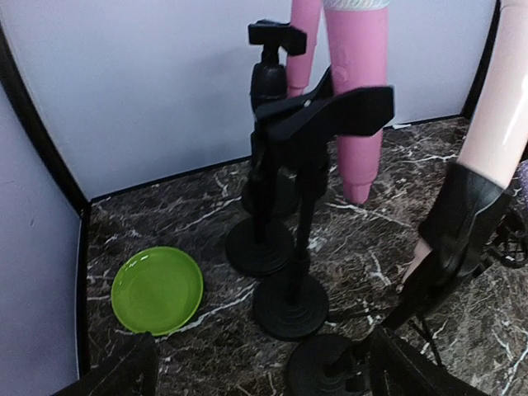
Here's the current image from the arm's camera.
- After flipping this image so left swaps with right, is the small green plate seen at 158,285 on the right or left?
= right
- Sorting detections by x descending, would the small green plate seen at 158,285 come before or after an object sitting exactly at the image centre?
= after
